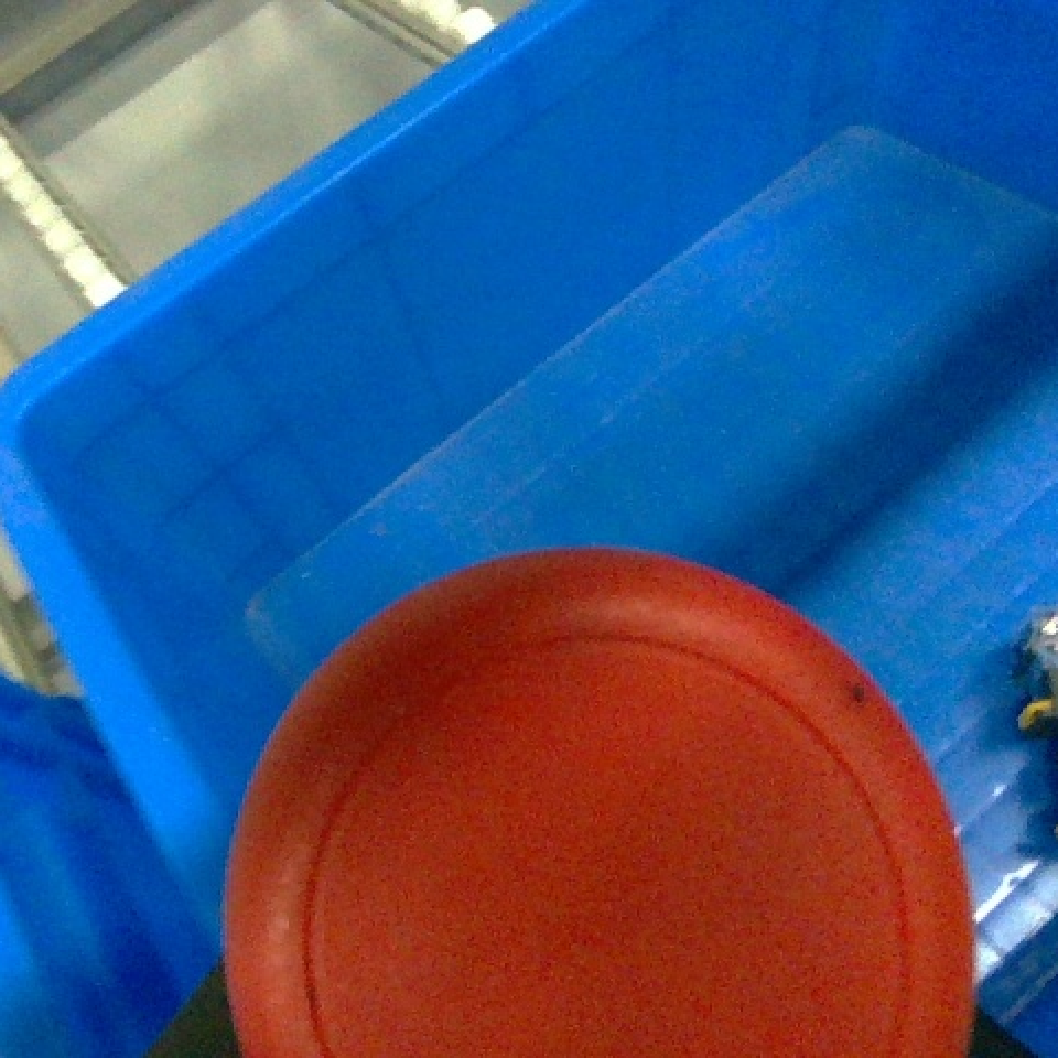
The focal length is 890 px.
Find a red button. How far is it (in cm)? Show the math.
Pixel: (600, 823)
Edge pixels: (245, 803), (946, 803)
Span in the image = 946 - 245 = 701 px
Physical span: about 5.8 cm
Depth = focal length * physical span / span in the image = 890 * 5.8 / 701 = 7.4 cm
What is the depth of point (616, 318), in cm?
41.5
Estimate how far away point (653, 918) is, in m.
0.069
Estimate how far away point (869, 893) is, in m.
0.067
